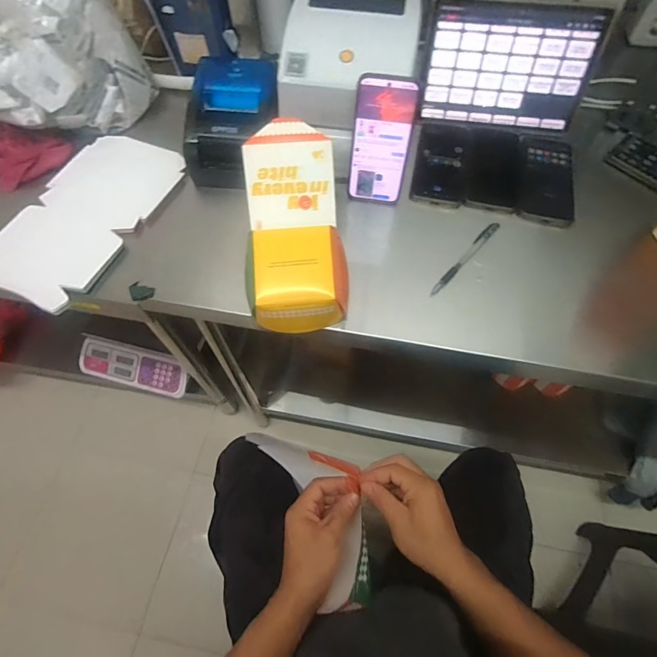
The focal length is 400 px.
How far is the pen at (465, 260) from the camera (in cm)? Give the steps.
Edges: (497, 222), (430, 295)
True size across the view ≈ 13.6 cm
Apparent size = √((497 − 430)² + (295 − 222)²) = 99 px
Distance = focal length × true size / apparent size = 400 × 13.6 / 99 = 54.9 cm
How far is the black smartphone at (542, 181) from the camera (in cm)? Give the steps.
Edges: (551, 138), (544, 225)
True size across the view ≈ 13.4 cm
Apparent size = √((551 − 544)² + (225 − 138)²) = 87 px
Distance = focal length × true size / apparent size = 400 × 13.4 / 87 = 61.6 cm
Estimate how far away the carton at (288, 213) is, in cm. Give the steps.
Edges: (291, 119), (300, 334)
True size across the view ≈ 26.1 cm
Apparent size = √((300 − 291)² + (334 − 119)²) = 215 px
Distance = focal length × true size / apparent size = 400 × 26.1 / 215 = 48.6 cm
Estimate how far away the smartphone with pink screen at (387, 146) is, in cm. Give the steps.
Edges: (390, 75), (374, 201)
True size across the view ≈ 17.1 cm
Apparent size = √((390 − 374)² + (201 − 75)²) = 127 px
Distance = focal length × true size / apparent size = 400 × 17.1 / 127 = 53.9 cm
